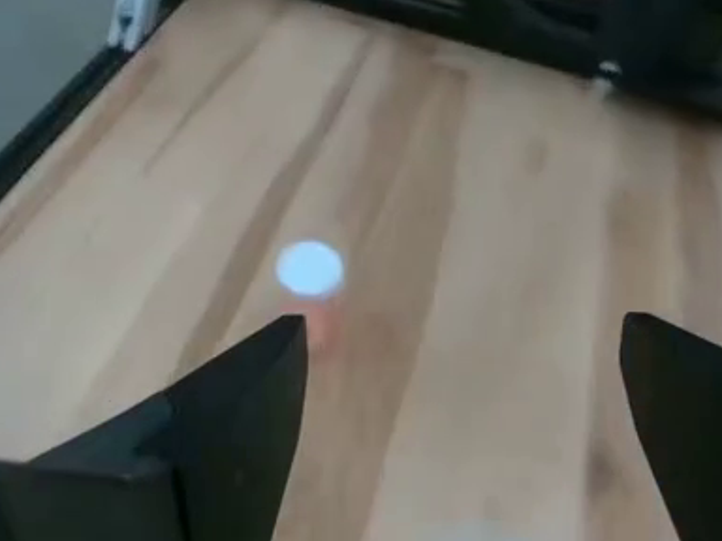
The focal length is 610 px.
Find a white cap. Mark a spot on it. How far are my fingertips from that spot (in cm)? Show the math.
Where the fingertips would meet: pixel (443, 336), depth ≈ 10.9 cm
White cap: pixel (309, 260), depth ≈ 25.0 cm
Ahead = object depth − fingertip depth = 25.0 − 10.9 = 14.1 cm
Right of the fingertips ≈ -4.2 cm
Down from the fingertips ≈ -0.7 cm
Distance = √(ahead² + right² + down²) = √(14.1² + (-4.2)² + (-0.7)²) = 14.7 cm
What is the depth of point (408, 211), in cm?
35.3
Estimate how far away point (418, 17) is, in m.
0.456
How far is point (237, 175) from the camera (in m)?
0.353
